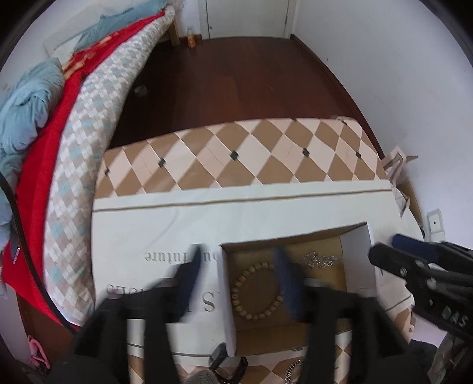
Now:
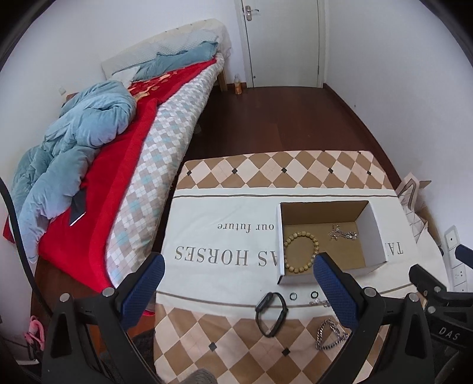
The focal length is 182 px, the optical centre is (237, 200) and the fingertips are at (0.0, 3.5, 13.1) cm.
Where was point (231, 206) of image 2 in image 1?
[159, 225]
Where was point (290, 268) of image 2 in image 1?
[247, 317]
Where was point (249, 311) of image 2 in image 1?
[201, 361]
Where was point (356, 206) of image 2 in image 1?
[345, 228]
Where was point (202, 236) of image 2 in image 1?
[130, 271]
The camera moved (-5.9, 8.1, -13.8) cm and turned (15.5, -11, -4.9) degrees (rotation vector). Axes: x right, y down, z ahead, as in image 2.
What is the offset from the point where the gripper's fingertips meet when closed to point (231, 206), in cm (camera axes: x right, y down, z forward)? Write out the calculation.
Match in image 1: (159, 225)
Lens distortion: small
Corrected for the turn = (159, 225) rotated by (-15.5, 11, 4.9) degrees = (190, 270)
Parallax in y = 270 − 206 = 64 px
Pixels from centre = 270 − 200 = 70 px
Depth = (focal length × move down − pixels from centre × move ahead) / parallax = (182 × 8.1 − 70 × (-13.8)) / 64 = (1474.2 − (-966)) / 64 = 2440.2 / 64 = 38.1 cm
Right of the camera ≈ -1.3 cm
Down from the camera ≈ 1.4 cm
Offset = (right, down, depth) − fingertips = (-1.3, 1.4, 38.1) − (0.0, 3.5, 13.1) = (-1.3, -2.1, 25.0) cm
Between the fingers? no
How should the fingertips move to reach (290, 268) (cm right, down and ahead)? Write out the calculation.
Match in image 1: (247, 317)
Lens distortion: too large to triangulate
Depth by eye ≈ 28.4 cm
Right of the camera ≈ 8.9 cm
Down from the camera ≈ 11.7 cm
Offset = (right, down, depth) − fingertips = (8.9, 11.7, 28.4) − (0.0, 3.5, 13.1) = (8.9, 8.2, 15.3) cm
Between the fingers? no
